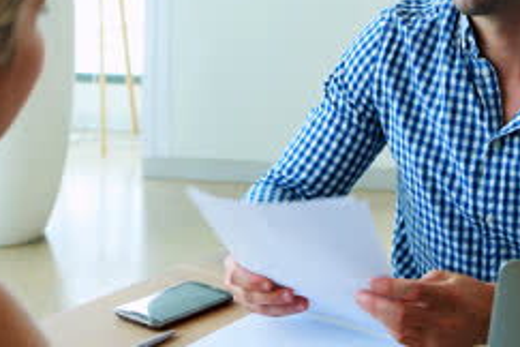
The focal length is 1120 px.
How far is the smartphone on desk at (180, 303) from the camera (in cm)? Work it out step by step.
Edge pixels: (115, 312), (231, 295)
Physical size ≈ 14.4 cm
Apparent size = √((231 − 115)² + (312 − 295)²) = 117 px
Distance = focal length × physical size ÷ apparent size = 1120 × 14.4 ÷ 117 = 137.8 cm
